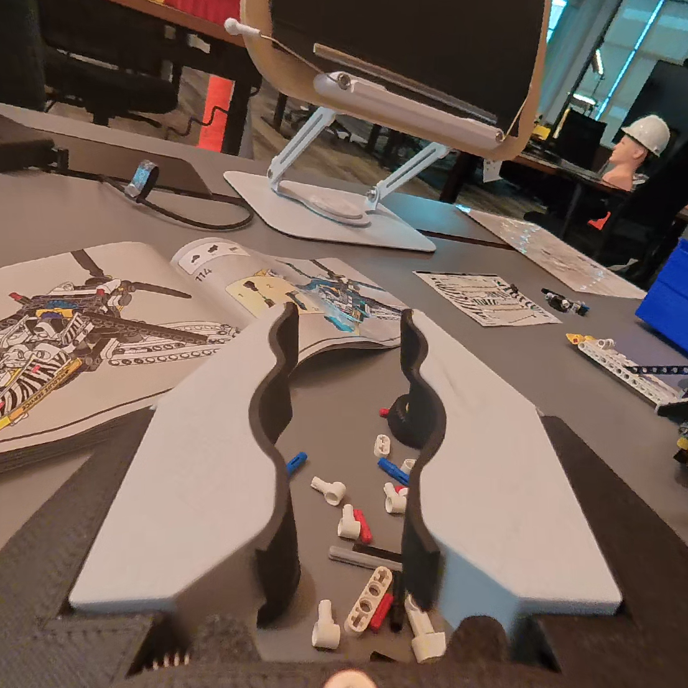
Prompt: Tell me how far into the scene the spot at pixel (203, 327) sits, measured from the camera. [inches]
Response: 10.4 inches

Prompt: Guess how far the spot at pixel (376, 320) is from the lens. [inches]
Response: 15.3 inches

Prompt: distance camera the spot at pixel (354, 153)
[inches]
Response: 194.4 inches

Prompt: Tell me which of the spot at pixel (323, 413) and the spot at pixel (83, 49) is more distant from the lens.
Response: The spot at pixel (83, 49)

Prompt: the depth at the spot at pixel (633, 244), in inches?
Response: 98.7 inches

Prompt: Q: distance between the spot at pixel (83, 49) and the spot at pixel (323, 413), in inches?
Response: 82.6 inches

